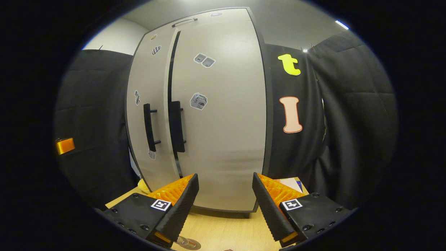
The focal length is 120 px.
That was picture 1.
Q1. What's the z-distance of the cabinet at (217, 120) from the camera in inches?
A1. around 10.9 inches

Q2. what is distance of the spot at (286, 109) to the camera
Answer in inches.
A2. around 29.5 inches

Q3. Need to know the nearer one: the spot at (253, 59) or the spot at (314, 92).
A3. the spot at (253, 59)

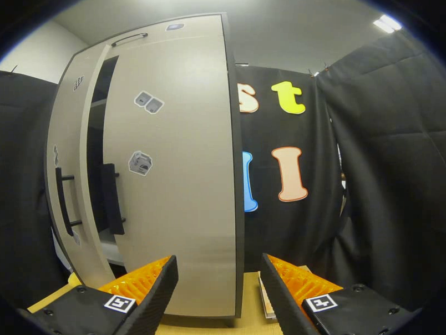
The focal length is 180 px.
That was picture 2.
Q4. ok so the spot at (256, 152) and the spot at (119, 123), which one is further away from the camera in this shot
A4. the spot at (256, 152)

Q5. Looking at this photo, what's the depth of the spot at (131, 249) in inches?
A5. around 11.7 inches

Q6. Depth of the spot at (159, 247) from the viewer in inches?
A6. around 11.8 inches

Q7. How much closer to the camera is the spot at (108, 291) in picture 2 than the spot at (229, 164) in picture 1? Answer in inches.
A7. 9.1 inches

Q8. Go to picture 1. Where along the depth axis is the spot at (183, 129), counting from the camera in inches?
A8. around 11.5 inches

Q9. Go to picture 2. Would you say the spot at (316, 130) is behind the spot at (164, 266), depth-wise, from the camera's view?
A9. yep

